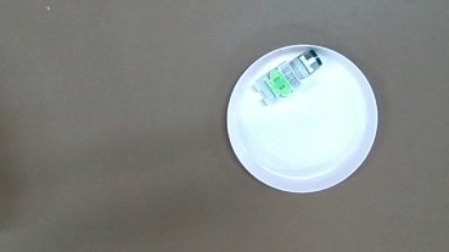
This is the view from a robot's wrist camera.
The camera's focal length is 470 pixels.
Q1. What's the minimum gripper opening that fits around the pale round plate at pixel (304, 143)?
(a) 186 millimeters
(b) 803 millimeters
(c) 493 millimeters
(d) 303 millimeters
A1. a

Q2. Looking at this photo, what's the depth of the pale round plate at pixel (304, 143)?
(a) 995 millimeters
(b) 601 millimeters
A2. b

